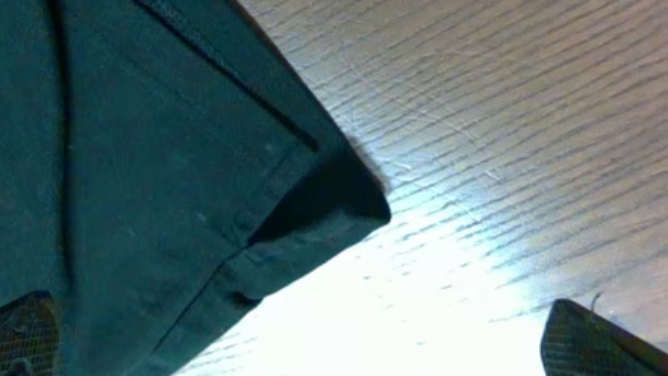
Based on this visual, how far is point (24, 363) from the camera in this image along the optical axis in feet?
0.275

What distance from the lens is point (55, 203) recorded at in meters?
0.185

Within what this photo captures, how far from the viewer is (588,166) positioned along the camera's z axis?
0.180 m

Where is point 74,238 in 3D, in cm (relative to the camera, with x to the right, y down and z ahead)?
(-10.4, 2.0, 19.2)

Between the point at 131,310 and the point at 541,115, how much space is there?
17.7 cm

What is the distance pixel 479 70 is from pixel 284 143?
0.231 feet

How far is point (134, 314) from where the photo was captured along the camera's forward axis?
206 mm

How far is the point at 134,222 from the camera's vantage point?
18.9 centimetres

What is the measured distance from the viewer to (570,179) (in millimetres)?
182

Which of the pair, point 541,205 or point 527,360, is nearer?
point 541,205

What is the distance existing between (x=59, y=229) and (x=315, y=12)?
13.1cm

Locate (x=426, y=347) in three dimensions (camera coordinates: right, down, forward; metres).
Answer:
(0.039, 0.068, 0.217)

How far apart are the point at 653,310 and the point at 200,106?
7.64 inches

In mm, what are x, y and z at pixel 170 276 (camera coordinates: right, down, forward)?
(-67, 36, 199)

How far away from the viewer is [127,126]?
17.1 centimetres

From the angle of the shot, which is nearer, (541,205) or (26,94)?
(26,94)

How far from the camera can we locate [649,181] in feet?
0.597

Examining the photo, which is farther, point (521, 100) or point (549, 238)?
point (549, 238)

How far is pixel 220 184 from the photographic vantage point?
181 mm

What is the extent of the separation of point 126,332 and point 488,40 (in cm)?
18.4

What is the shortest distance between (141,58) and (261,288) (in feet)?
0.318

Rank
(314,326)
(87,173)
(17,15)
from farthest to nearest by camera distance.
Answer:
(314,326) → (87,173) → (17,15)

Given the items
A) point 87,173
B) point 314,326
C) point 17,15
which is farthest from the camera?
point 314,326
